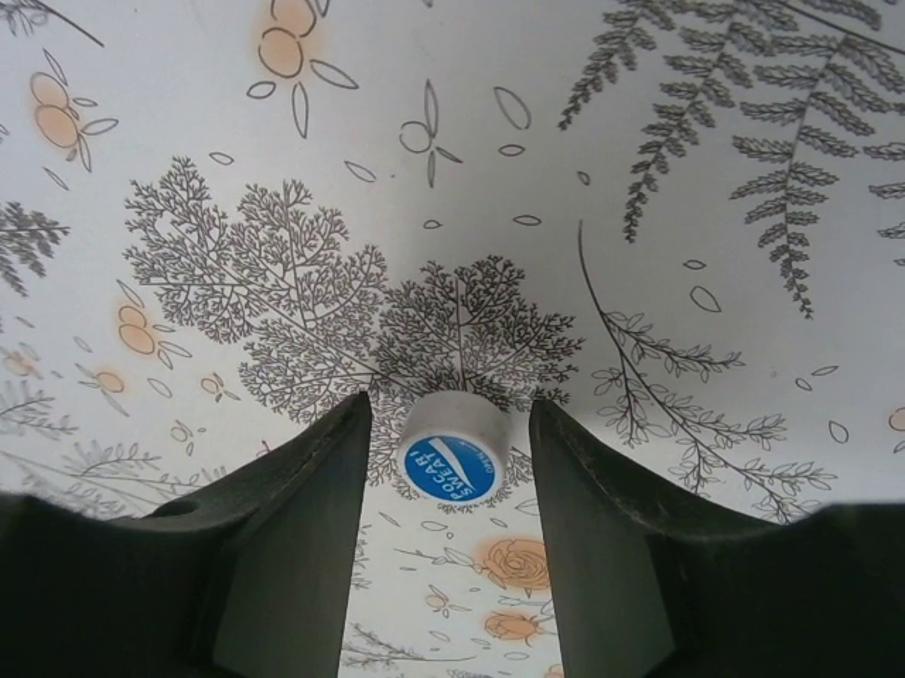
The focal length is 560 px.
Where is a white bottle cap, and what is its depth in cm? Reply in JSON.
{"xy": [454, 448], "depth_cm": 14.2}
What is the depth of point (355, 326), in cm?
14.6
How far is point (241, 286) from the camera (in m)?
0.145
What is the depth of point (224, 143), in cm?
12.5
